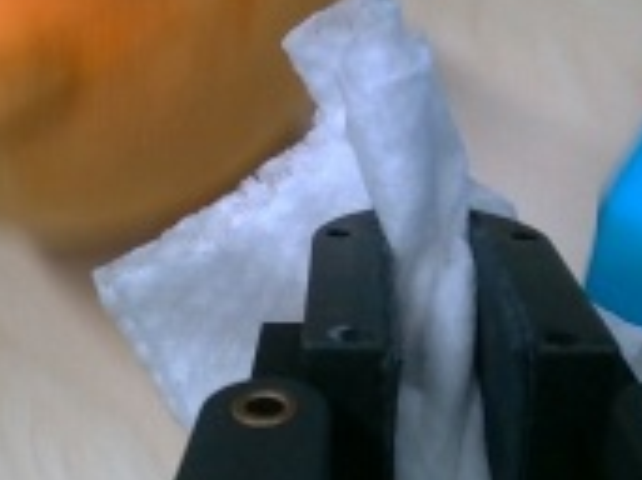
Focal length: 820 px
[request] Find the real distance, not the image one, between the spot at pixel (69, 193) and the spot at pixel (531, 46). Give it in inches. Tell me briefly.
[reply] Around 5.8 inches, point to point.
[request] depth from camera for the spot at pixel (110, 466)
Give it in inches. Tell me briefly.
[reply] Close to 7.8 inches.
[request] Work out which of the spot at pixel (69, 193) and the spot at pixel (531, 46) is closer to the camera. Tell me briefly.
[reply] The spot at pixel (69, 193) is closer to the camera.
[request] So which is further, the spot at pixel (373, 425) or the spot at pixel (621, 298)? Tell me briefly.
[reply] The spot at pixel (621, 298) is the more distant one.
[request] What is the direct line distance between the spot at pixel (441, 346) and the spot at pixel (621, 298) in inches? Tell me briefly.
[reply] About 2.5 inches, straight-line.
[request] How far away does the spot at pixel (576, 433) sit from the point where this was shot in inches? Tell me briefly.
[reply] I'd say 2.8 inches.
